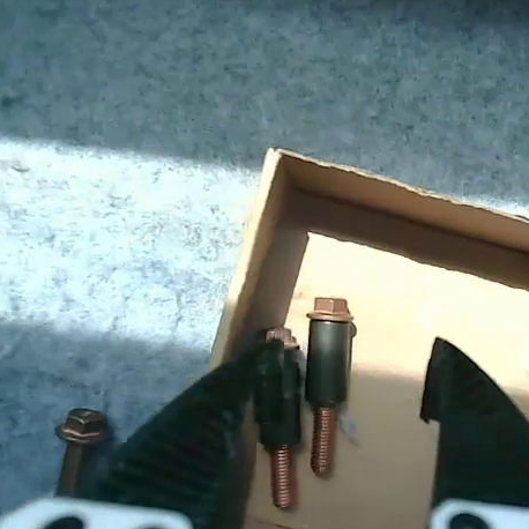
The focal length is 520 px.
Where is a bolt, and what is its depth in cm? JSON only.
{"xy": [330, 320], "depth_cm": 21.9}
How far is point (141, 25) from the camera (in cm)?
24.4
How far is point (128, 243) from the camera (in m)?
0.234
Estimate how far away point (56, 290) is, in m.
0.229
